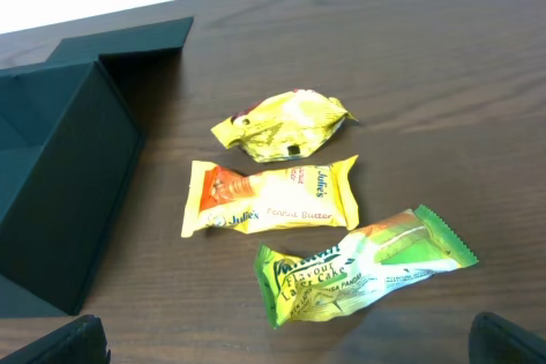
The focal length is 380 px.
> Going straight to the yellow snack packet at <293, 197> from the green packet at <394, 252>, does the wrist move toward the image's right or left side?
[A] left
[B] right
A
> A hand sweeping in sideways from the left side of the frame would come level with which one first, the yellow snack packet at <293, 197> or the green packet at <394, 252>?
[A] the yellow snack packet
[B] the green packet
A
